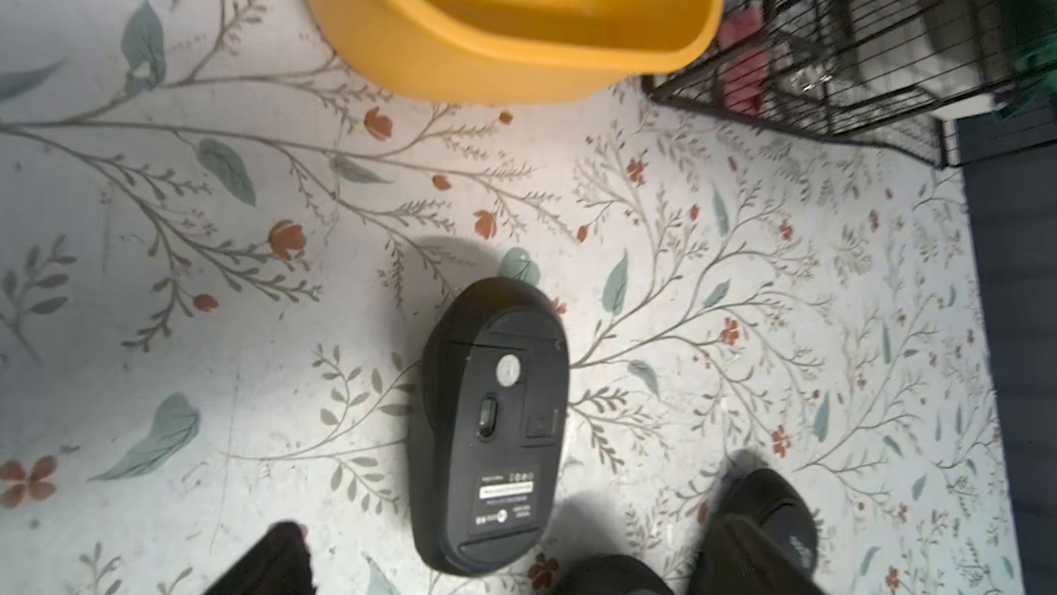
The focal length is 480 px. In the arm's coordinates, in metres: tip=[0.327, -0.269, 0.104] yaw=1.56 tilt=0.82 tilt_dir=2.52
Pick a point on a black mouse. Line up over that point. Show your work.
Black mouse: pixel (493, 368)
Where the gripper would land: (373, 463)
Offset right in the picture ~ 0.030 m
Offset up in the picture ~ 0.031 m
Picture right, in the arm's axes = (cos(yaw), sin(yaw)) = (cos(1.56), sin(1.56)) = (0.011, 1.000)
Picture up, in the arm's axes = (-sin(yaw), cos(yaw)) = (-1.000, 0.011)
Move = offset right * picture right + offset up * picture up = 0.030 * (0.011, 1.000) + 0.031 * (-1.000, 0.011) = (-0.031, 0.030) m
Goal = tip + move = (0.327, -0.269) + (-0.031, 0.030) = (0.296, -0.239) m
Length of the move = sqrt((-0.031)**2 + 0.030**2) = 0.043 m
Lined up before the move (within 0.02 m)? 0.043 >= 0.02, so no
